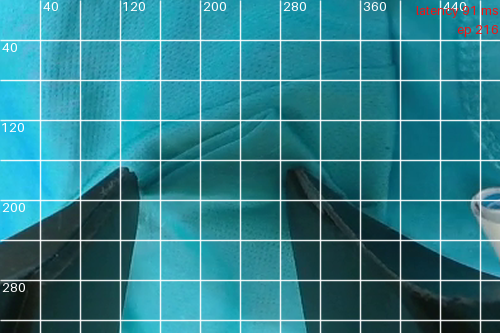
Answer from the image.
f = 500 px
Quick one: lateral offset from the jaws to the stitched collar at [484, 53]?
right: 0.066 m
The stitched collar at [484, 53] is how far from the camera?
0.118 m
